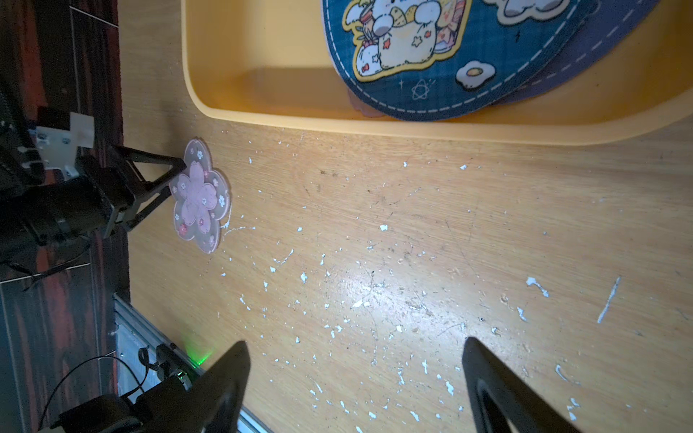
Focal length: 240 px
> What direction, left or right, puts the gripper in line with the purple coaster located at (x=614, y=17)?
Right.
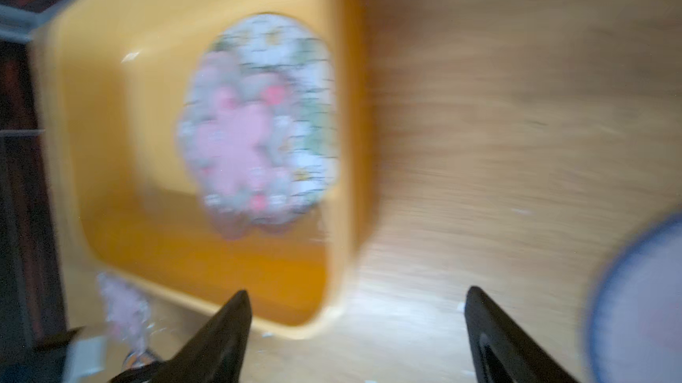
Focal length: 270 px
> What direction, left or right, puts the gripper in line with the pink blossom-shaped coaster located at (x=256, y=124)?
Left.
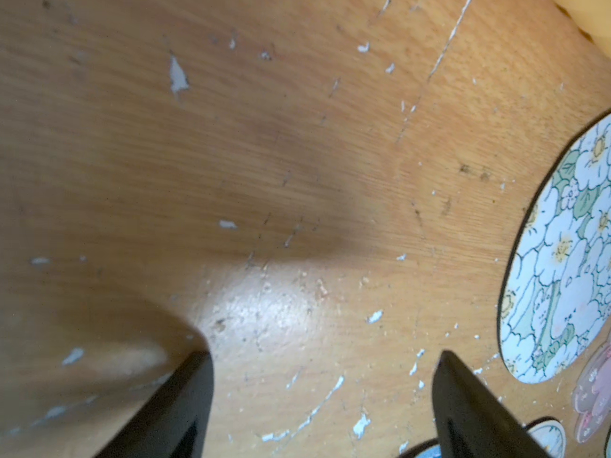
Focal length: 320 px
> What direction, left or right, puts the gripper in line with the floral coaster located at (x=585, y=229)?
Right.
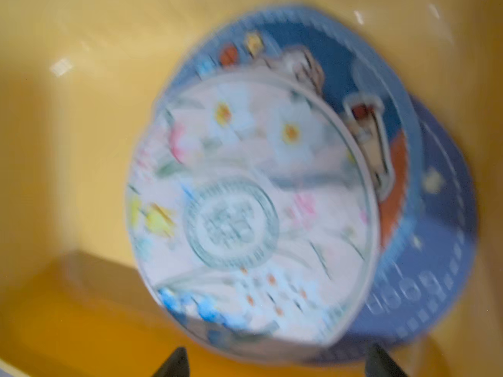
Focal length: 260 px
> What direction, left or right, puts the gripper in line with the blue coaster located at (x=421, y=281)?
Right.
